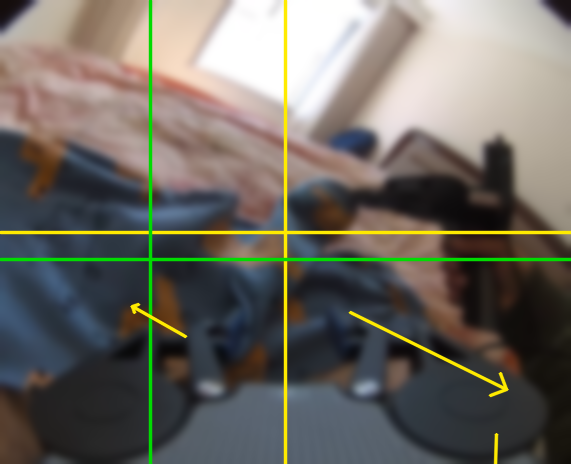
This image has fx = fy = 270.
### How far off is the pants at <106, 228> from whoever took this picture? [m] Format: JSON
{"answer_m": 0.14}

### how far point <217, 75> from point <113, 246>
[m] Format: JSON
{"answer_m": 2.64}

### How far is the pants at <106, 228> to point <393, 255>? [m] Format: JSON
{"answer_m": 0.44}

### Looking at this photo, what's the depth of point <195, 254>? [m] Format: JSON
{"answer_m": 0.17}

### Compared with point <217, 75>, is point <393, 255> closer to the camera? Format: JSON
{"answer": true}

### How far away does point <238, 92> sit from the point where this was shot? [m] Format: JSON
{"answer_m": 2.31}

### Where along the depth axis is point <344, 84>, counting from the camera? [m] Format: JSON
{"answer_m": 2.38}

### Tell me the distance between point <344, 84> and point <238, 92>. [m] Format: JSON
{"answer_m": 1.12}

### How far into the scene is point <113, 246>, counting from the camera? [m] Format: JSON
{"answer_m": 0.14}

